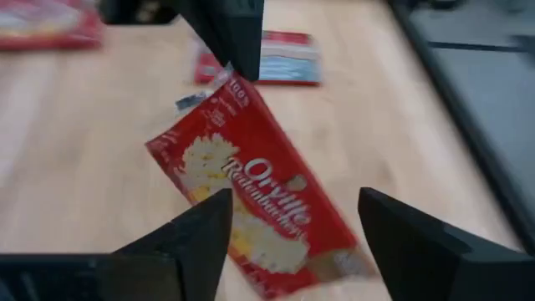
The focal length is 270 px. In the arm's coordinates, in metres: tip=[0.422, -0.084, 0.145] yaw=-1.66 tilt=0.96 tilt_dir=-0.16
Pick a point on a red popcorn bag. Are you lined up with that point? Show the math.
Red popcorn bag: pixel (42, 23)
Spot straight below the gripper: (262, 269)
Offset right in the image ≈ -0.276 m
Offset up in the image ≈ 0.263 m
Image right, in the arm's axes = (cos(yaw), sin(yaw)) = (cos(-1.66), sin(-1.66)) = (-0.089, -0.996)
Image up, in the arm's axes = (-sin(yaw), cos(yaw)) = (0.996, -0.089)
Move = offset right · image right + offset up · image up = -0.276 · (-0.089, -0.996) + 0.263 · (0.996, -0.089) = (0.287, 0.251) m
Target = tip + move = (0.422, -0.084) + (0.287, 0.251) = (0.709, 0.167) m
Length of the move = √(0.287² + 0.251²) = 0.381 m
Lined up (within 0.02 m)? 0.381 ≥ 0.02, so no
